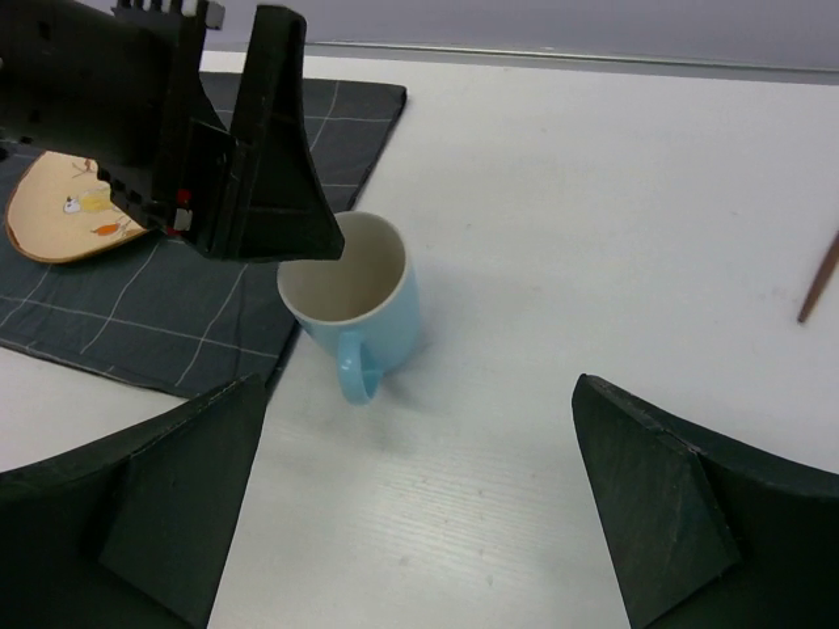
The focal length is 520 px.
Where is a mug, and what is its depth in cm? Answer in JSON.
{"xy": [354, 295], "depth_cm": 36.1}
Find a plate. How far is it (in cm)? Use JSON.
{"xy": [59, 203], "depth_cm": 51.5}
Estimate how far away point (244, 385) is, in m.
0.135
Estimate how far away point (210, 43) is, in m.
0.664
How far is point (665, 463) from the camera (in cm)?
9.1
